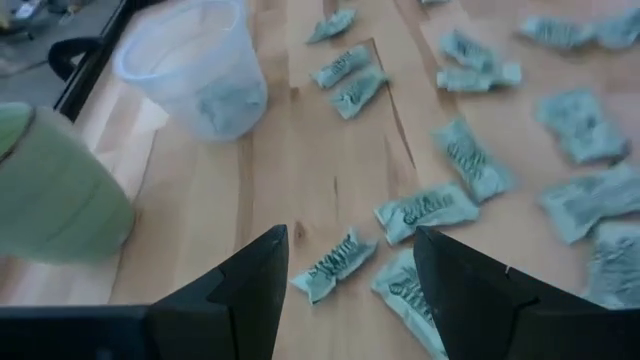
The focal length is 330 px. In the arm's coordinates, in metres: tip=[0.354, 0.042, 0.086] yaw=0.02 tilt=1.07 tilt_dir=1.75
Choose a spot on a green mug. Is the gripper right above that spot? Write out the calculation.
Green mug: at (50, 195)
Spot straight below the gripper: (388, 317)
Gap right in the image: about -0.180 m
Gap up in the image: about 0.061 m
Image right, in the arm's axes = (cos(yaw), sin(yaw)) = (cos(0.02), sin(0.02)) = (1.000, 0.020)
Image up, in the arm's axes = (-sin(yaw), cos(yaw)) = (-0.020, 1.000)
Move = gap right * image right + gap up * image up = -0.180 * (1.000, 0.020) + 0.061 * (-0.020, 1.000) = (-0.181, 0.057) m
Goal = tip + move = (0.354, 0.042) + (-0.181, 0.057) = (0.173, 0.099) m
Length of the move = sqrt((-0.181)^2 + 0.057^2) = 0.190 m
Lined up (within 0.02 m)? 0.190 >= 0.02, so no
